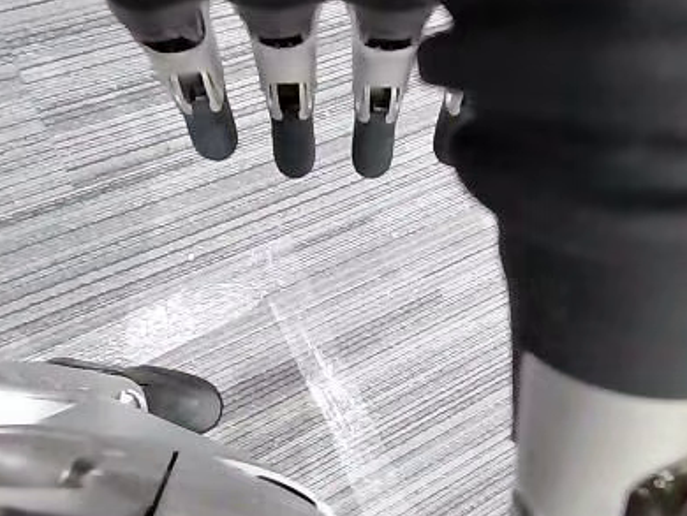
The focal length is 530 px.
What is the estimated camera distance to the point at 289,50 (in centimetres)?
14.6

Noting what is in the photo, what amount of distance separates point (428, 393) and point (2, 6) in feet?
1.921

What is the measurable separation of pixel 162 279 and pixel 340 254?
7.54 inches

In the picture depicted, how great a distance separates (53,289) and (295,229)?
0.804 ft

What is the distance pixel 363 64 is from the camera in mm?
155

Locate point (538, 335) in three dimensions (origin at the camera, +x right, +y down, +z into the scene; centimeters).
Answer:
(2.5, 1.0, 6.9)

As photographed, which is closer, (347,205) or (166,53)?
(166,53)

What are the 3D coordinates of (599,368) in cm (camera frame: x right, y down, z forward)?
(3.2, 1.4, 6.4)

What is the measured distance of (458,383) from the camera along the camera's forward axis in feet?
2.074

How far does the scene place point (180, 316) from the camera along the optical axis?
54.9 centimetres

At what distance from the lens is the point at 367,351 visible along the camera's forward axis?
60.4 cm

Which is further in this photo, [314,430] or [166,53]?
[314,430]

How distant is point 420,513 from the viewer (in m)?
0.612

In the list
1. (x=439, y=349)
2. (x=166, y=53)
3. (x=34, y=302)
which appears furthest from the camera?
(x=439, y=349)

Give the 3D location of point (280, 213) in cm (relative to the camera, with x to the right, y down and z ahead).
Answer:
(-6.8, -4.7, 58.6)

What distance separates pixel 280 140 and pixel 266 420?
1.451 ft

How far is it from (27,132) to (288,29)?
484 millimetres

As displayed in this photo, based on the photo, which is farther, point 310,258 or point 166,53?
point 310,258

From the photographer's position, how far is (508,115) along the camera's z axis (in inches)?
2.28

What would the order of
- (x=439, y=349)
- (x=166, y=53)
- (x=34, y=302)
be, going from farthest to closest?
(x=439, y=349) > (x=34, y=302) > (x=166, y=53)

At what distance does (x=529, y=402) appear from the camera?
7.5cm

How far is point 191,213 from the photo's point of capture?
558 millimetres
